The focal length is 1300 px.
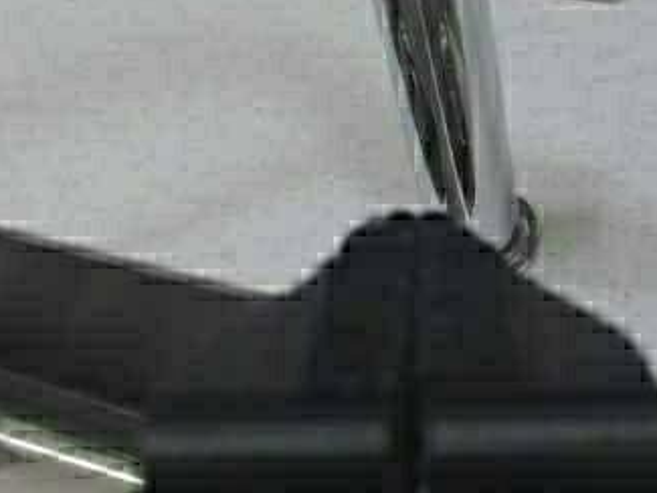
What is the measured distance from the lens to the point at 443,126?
44.9 centimetres

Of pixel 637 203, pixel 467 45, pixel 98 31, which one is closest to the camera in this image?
pixel 467 45

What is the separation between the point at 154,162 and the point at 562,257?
7.50 inches

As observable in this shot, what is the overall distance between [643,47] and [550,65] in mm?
43

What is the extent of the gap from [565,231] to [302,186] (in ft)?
0.38

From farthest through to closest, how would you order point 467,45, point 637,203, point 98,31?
point 98,31 → point 637,203 → point 467,45

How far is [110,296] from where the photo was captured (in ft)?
1.97

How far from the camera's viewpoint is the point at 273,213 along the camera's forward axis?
55.7 centimetres

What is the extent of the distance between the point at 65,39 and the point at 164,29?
5.1cm

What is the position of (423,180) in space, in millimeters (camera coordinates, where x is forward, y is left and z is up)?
(494, -36, 25)

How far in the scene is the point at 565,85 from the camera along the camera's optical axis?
1.855 ft

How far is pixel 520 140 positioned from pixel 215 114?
141mm

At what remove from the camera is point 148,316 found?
1.976 ft

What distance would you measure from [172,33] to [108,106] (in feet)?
0.16

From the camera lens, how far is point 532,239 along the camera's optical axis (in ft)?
1.71

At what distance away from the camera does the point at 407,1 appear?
398mm

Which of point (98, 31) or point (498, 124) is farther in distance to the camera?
point (98, 31)

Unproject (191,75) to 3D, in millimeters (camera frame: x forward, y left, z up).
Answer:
(613, 64, 80)

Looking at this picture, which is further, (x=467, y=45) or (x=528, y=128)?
(x=528, y=128)

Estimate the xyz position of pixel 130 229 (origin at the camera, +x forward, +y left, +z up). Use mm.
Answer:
(571, 85, 8)

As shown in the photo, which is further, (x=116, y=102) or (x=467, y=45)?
(x=116, y=102)

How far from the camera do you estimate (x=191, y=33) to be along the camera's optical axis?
628 millimetres

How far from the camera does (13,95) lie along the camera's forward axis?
63.1cm
